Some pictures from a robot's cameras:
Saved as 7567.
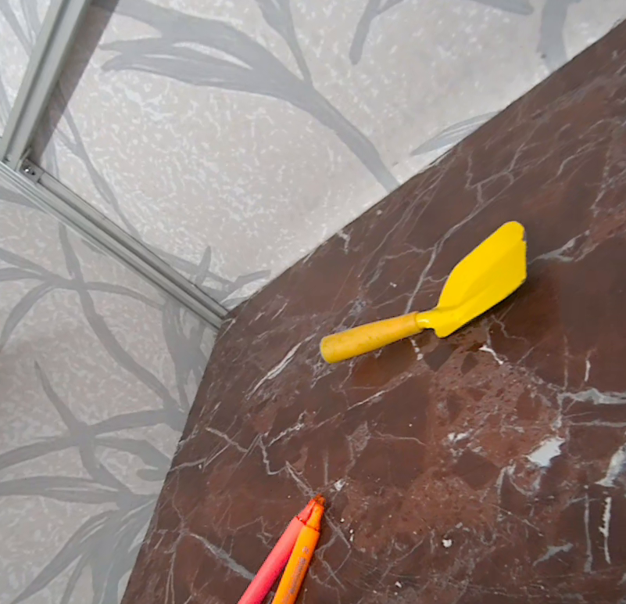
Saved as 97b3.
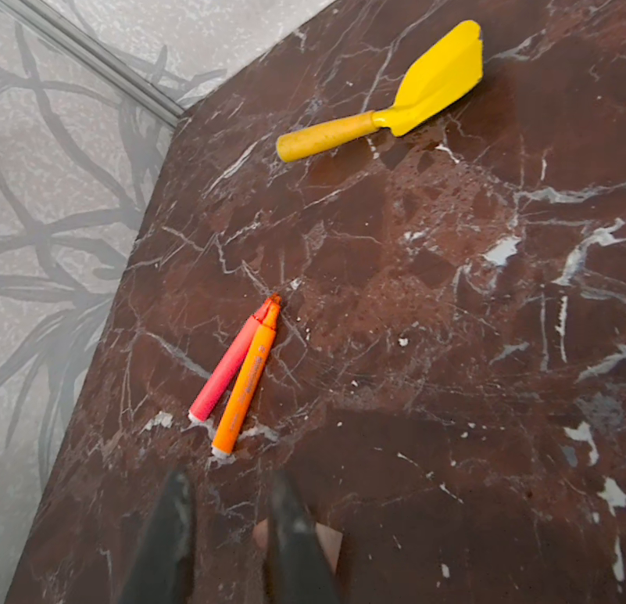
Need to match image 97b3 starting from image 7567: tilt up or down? Down.
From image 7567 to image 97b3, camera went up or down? Down.
